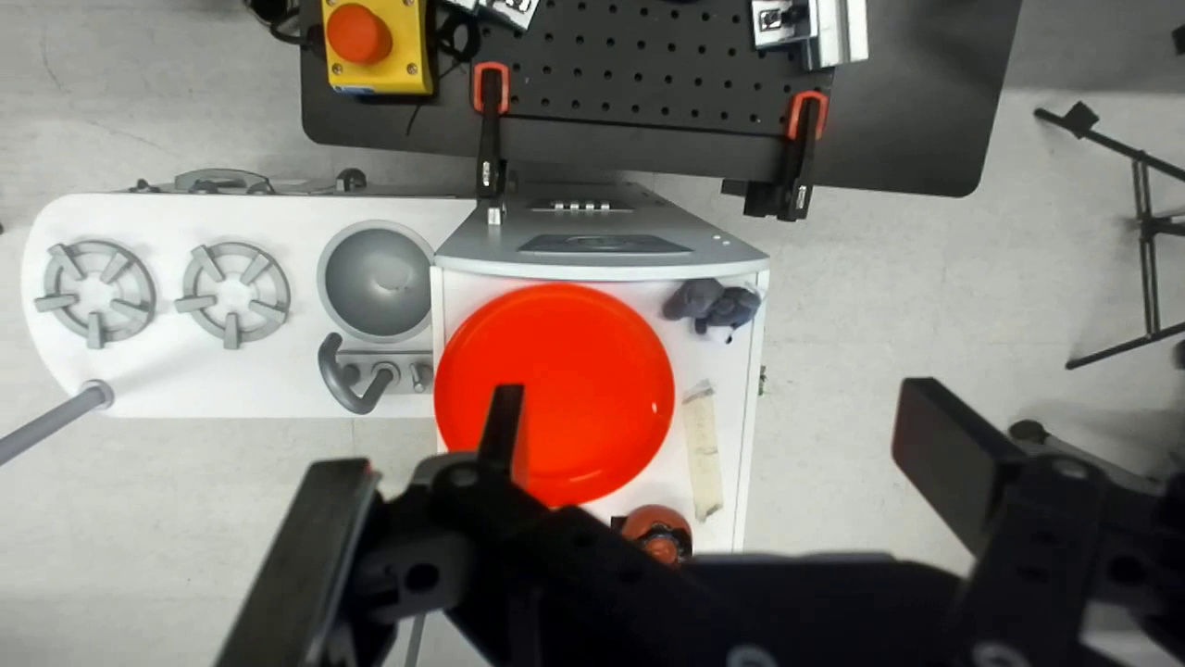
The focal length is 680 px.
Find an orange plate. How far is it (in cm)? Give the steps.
Pixel: (553, 339)
Edges: (456, 332), (659, 445)
Apparent span = sqrt((659 - 456)^2 + (445 - 332)^2) = 232 px
Real span: about 17.9 cm
Depth = focal length * real span / apparent span = 680 * 17.9 / 232 = 52.5 cm
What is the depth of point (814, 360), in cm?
141.8
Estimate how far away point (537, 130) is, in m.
0.577
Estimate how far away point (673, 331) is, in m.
0.522
